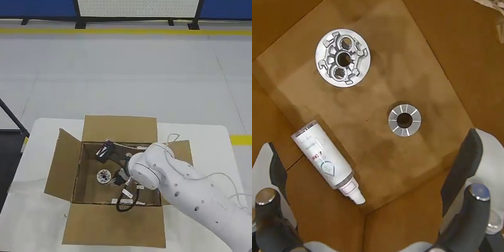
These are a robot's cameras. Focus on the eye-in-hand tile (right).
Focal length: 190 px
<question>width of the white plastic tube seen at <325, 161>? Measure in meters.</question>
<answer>Approx. 0.037 m.</answer>
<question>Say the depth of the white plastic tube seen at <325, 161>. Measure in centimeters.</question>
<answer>Approx. 25.6 cm.</answer>
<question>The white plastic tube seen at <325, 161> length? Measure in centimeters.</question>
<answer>Approx. 13.8 cm.</answer>
